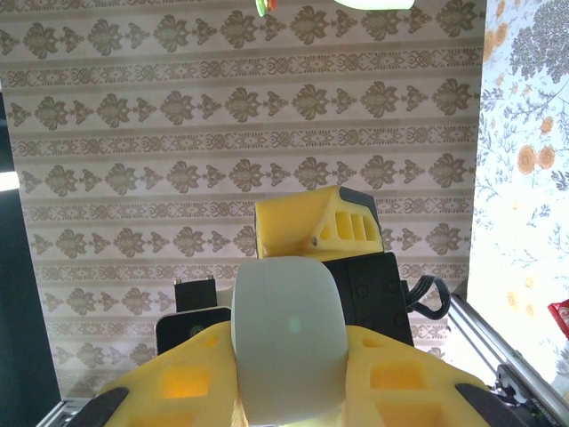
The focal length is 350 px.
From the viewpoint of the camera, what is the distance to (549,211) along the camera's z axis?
1.370ft

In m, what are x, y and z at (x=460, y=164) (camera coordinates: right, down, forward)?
(0.347, -0.098, 0.688)

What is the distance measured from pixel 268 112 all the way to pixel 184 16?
24.6 cm

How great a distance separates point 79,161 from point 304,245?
0.785 m

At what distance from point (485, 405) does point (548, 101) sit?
1.599 feet

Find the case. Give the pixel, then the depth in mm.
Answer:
[288, 334], 76 mm

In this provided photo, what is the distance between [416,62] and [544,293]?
1.497 feet

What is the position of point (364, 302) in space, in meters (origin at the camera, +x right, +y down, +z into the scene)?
(0.038, 0.043, 0.169)

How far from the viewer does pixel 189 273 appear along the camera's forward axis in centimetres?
77.7

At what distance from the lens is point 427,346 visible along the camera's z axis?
0.764m

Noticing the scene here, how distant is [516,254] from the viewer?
0.489 metres

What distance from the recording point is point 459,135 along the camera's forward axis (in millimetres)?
678

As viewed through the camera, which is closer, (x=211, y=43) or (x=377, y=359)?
(x=377, y=359)

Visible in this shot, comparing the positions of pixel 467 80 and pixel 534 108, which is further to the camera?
pixel 467 80

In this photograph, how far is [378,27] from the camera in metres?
0.652

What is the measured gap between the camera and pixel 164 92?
704mm

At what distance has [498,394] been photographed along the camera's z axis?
0.515 meters

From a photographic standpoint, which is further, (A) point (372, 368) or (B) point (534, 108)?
(B) point (534, 108)
